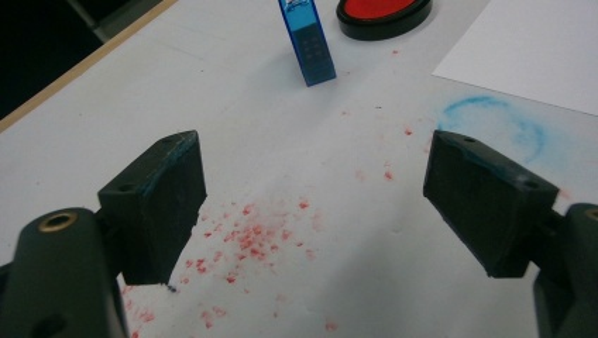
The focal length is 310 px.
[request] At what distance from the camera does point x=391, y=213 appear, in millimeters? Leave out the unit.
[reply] 144
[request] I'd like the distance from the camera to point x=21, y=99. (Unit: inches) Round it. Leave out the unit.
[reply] 52
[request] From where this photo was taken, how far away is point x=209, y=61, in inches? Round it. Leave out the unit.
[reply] 11
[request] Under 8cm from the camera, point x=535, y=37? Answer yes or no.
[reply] No.
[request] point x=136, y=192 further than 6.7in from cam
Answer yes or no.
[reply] No.
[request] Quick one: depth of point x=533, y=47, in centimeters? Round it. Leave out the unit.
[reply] 17
